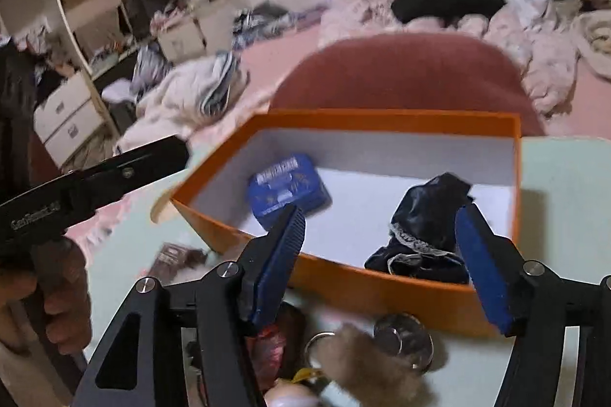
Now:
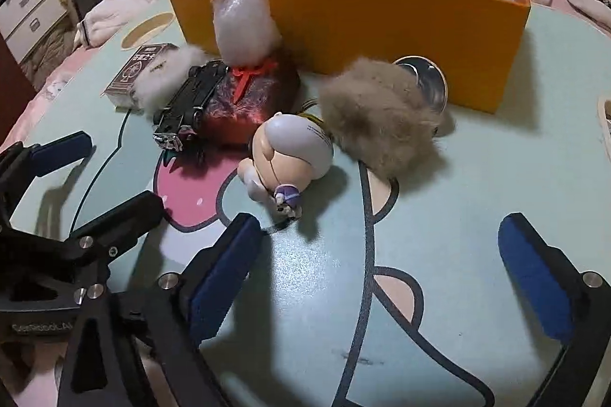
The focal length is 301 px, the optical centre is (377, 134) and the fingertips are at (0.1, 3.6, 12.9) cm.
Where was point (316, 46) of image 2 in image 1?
[321, 287]
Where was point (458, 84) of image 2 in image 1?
[450, 317]
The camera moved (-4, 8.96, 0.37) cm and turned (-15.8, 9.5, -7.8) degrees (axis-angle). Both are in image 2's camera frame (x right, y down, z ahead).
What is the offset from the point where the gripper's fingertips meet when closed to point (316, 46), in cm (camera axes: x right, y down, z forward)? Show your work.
Match in image 1: (321, 287)
Lens distortion: too large to triangulate
Estimated depth ≈ 16.1 cm
Right of the camera ≈ -3.4 cm
Down from the camera ≈ -4.9 cm
From the fingertips = (right, down, depth) - fingertips = (-3.4, -4.9, 16.1) - (0.1, 3.6, 12.9) = (-3.5, -8.5, 3.2) cm
Is that point where the fingertips would close? no
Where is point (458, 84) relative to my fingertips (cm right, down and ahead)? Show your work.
Match in image 1: (450, 317)
Lens distortion: too large to triangulate
Estimated depth ≈ 15.2 cm
Right of the camera ≈ 4.3 cm
Down from the camera ≈ -2.6 cm
From the fingertips = (right, down, depth) - fingertips = (4.3, -2.6, 15.2) - (0.1, 3.6, 12.9) = (4.2, -6.2, 2.3) cm
Is that point where the fingertips would close? no
